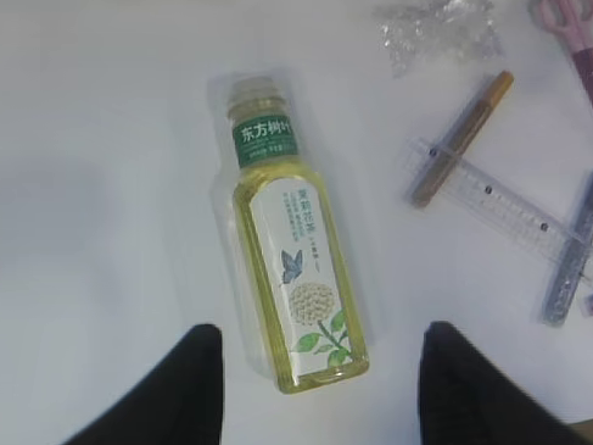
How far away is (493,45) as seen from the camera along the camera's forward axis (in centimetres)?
47.2

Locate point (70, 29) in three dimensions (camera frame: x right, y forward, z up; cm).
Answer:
(-16.0, 42.9, 13.7)

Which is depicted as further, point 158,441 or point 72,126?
point 72,126

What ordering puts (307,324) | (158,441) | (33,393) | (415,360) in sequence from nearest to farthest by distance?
(158,441) → (307,324) → (33,393) → (415,360)

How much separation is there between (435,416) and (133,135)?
35.9 centimetres

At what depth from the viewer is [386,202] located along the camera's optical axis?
0.44 meters

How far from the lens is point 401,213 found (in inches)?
17.40

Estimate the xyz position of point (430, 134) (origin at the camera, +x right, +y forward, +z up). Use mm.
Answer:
(103, 455, 67)

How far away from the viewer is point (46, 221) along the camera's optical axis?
1.339 ft

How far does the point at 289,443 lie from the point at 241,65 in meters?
0.27

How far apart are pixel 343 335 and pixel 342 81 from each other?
197 mm

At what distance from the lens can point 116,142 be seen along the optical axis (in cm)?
42.2

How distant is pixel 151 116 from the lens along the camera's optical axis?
0.43 meters

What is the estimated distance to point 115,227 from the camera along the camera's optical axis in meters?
0.41

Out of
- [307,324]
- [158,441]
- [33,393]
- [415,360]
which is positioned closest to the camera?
[158,441]

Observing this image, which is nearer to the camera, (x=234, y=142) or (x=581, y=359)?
(x=234, y=142)

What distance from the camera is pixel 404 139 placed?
45.1 cm

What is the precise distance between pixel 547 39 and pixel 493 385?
46.0 centimetres

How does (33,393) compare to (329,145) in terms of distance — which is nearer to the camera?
(33,393)

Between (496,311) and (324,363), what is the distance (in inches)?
6.12

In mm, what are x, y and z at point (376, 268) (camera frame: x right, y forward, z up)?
(58, 433, -34)

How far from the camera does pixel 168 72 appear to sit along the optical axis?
43.4 cm

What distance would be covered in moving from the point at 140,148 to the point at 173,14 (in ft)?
0.34
